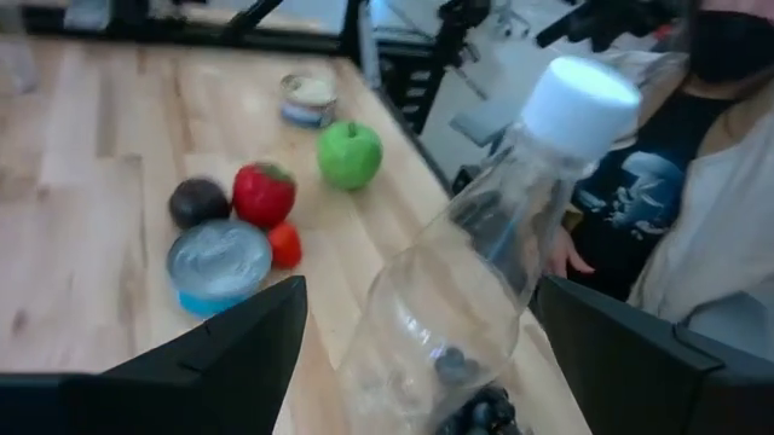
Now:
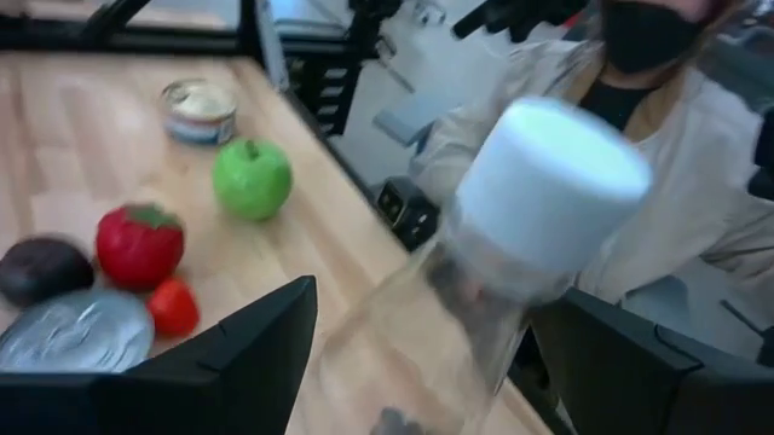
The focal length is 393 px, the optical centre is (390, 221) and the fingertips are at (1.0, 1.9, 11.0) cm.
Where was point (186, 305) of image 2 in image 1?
[294, 244]
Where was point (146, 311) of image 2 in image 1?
[267, 242]
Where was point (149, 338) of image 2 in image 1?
[268, 263]
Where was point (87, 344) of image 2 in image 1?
[227, 258]
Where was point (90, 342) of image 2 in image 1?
[229, 257]
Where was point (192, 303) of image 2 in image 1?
[298, 245]
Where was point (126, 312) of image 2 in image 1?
[253, 240]
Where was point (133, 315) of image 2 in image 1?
[258, 244]
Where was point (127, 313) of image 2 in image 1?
[254, 241]
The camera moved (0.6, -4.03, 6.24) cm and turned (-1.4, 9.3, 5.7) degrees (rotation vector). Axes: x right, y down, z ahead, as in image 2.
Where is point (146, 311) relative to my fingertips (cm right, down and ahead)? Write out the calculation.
Match in image 1: (267, 242)
Lens distortion: small
Without the rotation = (267, 242) rotated by (1.4, -9.3, -5.7) degrees = (195, 250)
Parallax in y = 250 − 311 = -61 px
Pixels from centre = 250 − 221 = 29 px
Depth = (focal length × move down − pixels from centre × move ahead) ÷ parallax = (393 × (-4.03) − 29 × 6.24) ÷ (-61) = (-1583.79 − 180.96) ÷ (-61) = -1764.75 ÷ (-61) = 28.9 cm
Right of the camera ≈ -18.1 cm
Down from the camera ≈ 6.7 cm
Offset = (right, down, depth) − fingertips = (-18.1, 6.7, 28.9) − (1.0, 1.9, 11.0) = (-19.1, 4.8, 17.9) cm
If I closed now, would that point be between the fingertips? no
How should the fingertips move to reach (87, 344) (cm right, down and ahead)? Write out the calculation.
Match in image 1: (227, 258)
Lens distortion: small
Without the rotation = (227, 258) rotated by (1.4, -9.3, -5.7) degrees = (151, 272)
Parallax in y = 272 − 344 = -72 px
Pixels from centre = 272 − 221 = 51 px
Depth = (focal length × move down − pixels from centre × move ahead) ÷ parallax = (393 × (-4.03) − 51 × 6.24) ÷ (-72) = (-1583.79 − 318.24) ÷ (-72) = -1902.03 ÷ (-72) = 26.4 cm
Right of the camera ≈ -20.6 cm
Down from the camera ≈ 8.5 cm
Offset = (right, down, depth) − fingertips = (-20.6, 8.5, 26.4) − (1.0, 1.9, 11.0) = (-21.6, 6.6, 15.4) cm
If I closed now, would that point be between the fingertips? no
